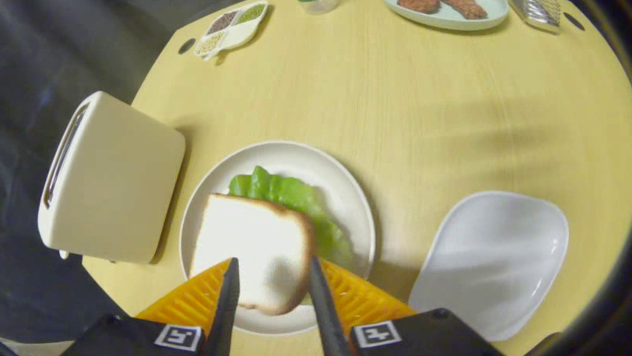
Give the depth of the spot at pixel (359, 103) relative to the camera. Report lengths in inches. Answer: About 10.4 inches
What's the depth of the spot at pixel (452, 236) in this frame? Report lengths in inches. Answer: About 7.4 inches
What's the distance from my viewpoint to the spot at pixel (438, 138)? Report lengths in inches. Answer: About 8.7 inches
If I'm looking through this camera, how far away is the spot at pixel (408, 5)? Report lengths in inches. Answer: About 10.3 inches
